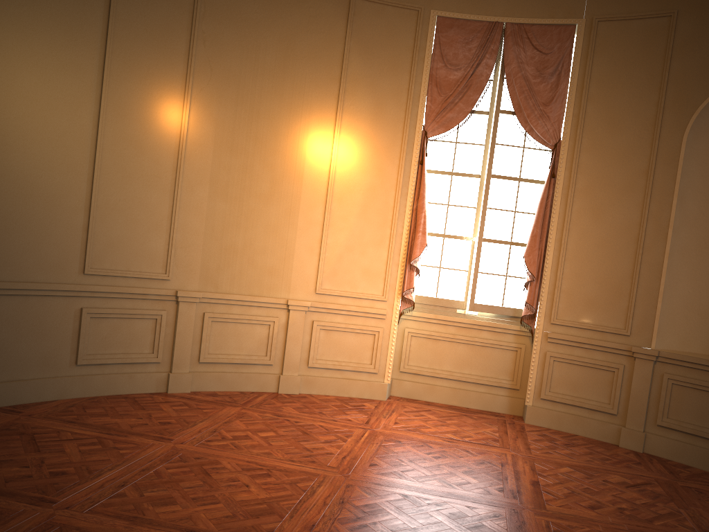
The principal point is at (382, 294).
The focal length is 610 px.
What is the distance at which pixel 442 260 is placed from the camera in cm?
616

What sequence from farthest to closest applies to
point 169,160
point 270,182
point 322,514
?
point 270,182 → point 169,160 → point 322,514

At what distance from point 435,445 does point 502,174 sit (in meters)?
2.73

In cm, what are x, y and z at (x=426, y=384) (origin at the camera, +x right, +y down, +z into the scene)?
(45, 91, 623)

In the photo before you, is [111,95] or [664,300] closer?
[111,95]

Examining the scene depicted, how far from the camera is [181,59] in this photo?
5.06 meters

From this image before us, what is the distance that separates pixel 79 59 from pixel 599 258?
178 inches

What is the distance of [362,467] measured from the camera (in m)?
4.01

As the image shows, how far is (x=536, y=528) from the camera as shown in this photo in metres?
3.38

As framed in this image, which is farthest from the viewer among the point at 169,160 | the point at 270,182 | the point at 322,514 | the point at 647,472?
the point at 270,182

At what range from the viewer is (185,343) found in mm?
5322

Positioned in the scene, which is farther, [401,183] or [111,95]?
[401,183]

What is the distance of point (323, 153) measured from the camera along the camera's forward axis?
18.9ft

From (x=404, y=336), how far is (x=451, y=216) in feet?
4.24

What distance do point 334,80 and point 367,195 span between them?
1099mm

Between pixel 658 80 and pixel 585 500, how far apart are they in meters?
3.64

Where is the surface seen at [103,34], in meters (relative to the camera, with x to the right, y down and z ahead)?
(-2.10, -1.95, 4.61)

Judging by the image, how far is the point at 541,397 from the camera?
18.8 ft

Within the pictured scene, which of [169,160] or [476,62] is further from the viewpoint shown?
[476,62]

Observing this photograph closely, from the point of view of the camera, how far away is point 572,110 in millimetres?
5646

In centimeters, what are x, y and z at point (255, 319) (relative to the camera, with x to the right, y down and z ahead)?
(-117, 23, 564)

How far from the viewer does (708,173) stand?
5334 mm

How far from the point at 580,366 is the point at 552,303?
63 cm
